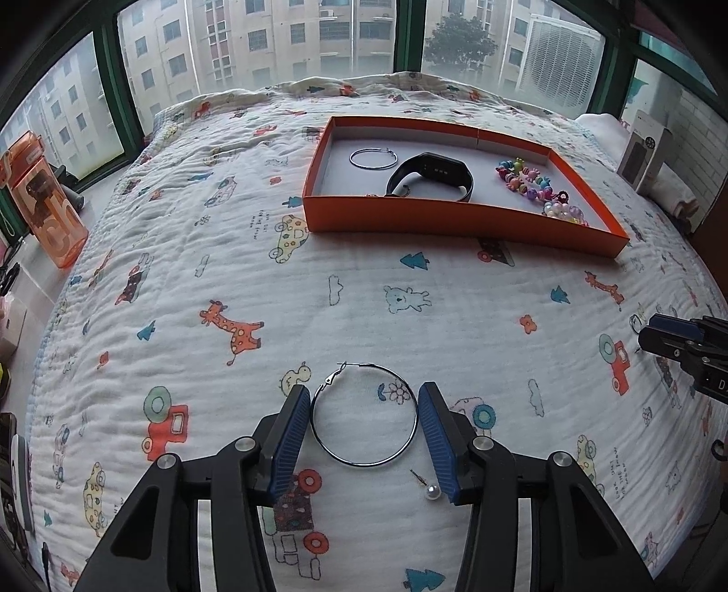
Tell me if the orange tray at x=455, y=223 is nearer to the camera than 30 centimeters. (yes/no) Answer: yes
Say which is more distant from the camera: the pearl stud at x=431, y=491 or pixel x=430, y=164. Answer: Depth comparison of the pearl stud at x=431, y=491 and pixel x=430, y=164: the farther is pixel x=430, y=164.
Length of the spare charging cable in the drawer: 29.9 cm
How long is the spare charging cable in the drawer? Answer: 29.9 cm
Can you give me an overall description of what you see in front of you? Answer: A white cloth printed with colourful cartoon animals, vehicles and trees covers a surface beside large windows, with apartment-style buildings outside. An open box with orange sides sits on the cloth holding a few accessories, and more jewellery lies closer to my gripper. Part of another gripper is visible at the right edge.
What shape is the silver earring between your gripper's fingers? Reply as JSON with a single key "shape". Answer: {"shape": "circular hoop"}
